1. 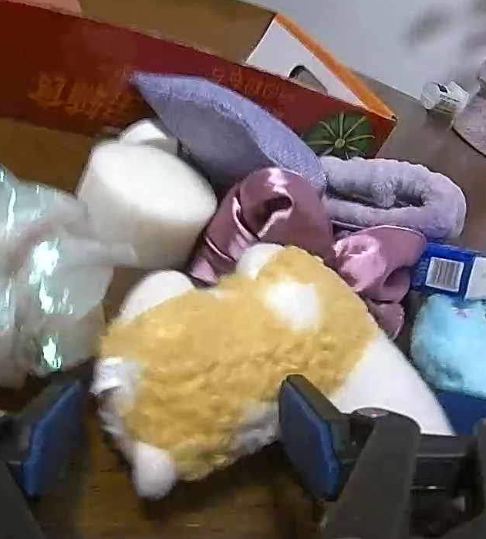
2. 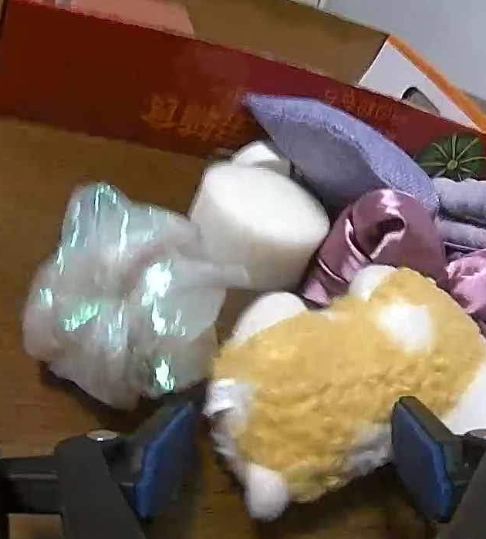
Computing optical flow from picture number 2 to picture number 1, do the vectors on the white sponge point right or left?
left
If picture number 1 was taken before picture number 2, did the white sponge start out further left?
yes
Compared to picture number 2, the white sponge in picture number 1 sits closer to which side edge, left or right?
left
